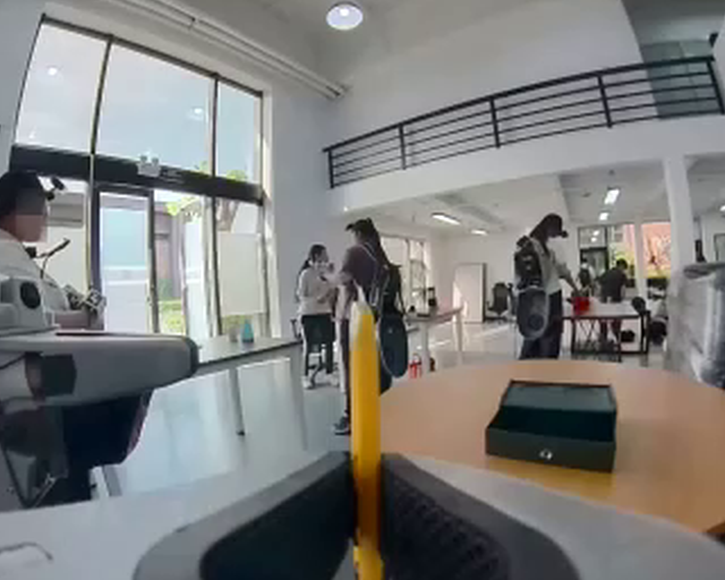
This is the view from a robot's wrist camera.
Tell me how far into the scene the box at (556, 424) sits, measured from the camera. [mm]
around 626 mm
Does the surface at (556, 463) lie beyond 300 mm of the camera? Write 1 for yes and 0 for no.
1
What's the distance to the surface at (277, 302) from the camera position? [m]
around 5.021 m
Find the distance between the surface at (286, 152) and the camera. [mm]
around 5090 mm
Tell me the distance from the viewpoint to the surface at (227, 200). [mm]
around 4586 mm
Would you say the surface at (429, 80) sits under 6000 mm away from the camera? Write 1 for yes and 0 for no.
1
